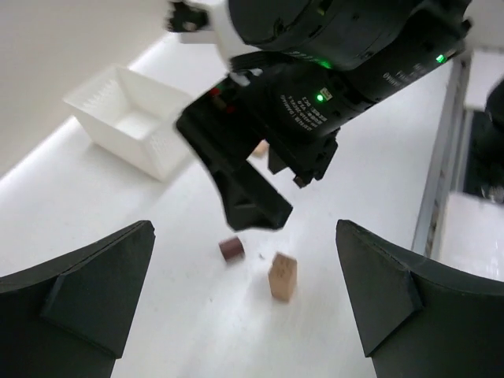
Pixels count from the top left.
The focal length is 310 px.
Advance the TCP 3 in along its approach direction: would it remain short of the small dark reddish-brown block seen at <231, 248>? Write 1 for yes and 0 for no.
1
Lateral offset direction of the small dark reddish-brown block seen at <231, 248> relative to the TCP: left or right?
left
